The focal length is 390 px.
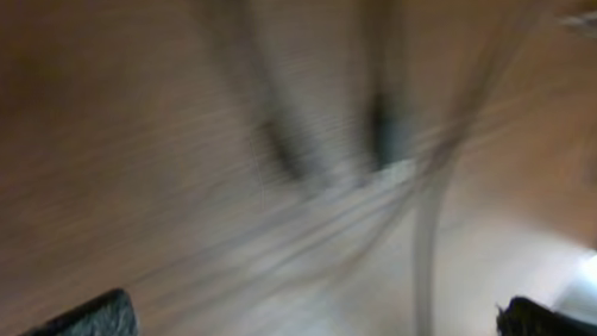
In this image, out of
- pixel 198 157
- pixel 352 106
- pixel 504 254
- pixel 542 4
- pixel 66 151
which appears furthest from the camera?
pixel 504 254

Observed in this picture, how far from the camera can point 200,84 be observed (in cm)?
12.8

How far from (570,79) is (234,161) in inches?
14.37

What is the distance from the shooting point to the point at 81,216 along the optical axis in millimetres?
116

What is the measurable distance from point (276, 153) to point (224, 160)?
0.075ft

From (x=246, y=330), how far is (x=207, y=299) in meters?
0.030

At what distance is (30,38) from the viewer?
0.099m

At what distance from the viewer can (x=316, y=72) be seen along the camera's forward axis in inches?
6.16

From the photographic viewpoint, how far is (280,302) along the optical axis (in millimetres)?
179

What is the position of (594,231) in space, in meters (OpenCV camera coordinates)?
(0.535, 0.115, 0.654)

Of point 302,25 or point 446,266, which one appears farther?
point 446,266

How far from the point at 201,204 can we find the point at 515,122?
0.868ft

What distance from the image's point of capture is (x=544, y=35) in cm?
28.9

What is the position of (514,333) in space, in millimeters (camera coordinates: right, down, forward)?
(51, 39, 86)

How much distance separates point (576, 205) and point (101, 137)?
602 mm

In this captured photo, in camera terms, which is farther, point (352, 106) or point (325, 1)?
point (352, 106)

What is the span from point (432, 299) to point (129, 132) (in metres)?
0.252

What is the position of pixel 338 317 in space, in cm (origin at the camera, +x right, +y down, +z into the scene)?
(2.2, 8.4, 21.3)

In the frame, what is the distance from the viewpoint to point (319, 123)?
0.165 metres

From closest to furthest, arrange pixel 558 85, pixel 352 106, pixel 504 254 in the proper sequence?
1. pixel 352 106
2. pixel 558 85
3. pixel 504 254

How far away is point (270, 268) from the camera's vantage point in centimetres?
17.0

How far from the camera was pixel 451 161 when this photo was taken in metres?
0.247
